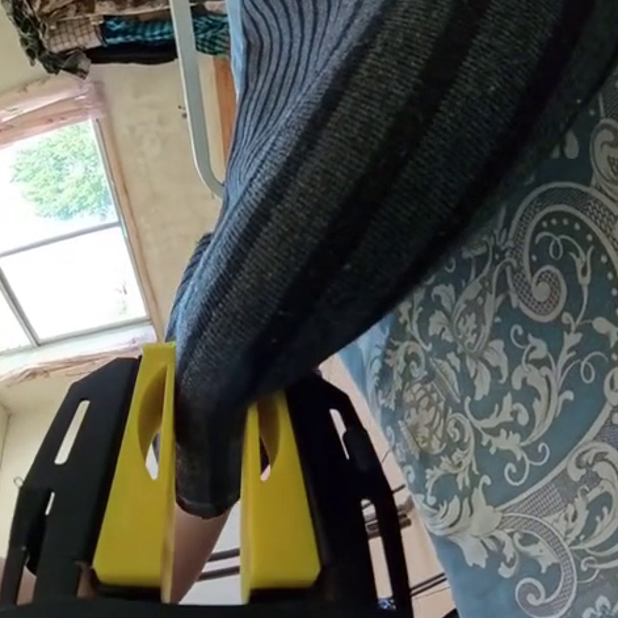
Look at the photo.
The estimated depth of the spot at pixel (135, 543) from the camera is 0.052 meters.
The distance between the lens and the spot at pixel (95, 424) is 0.073 meters.
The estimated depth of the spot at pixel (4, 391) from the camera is 2.806 meters.
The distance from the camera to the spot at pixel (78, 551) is 0.046 meters.
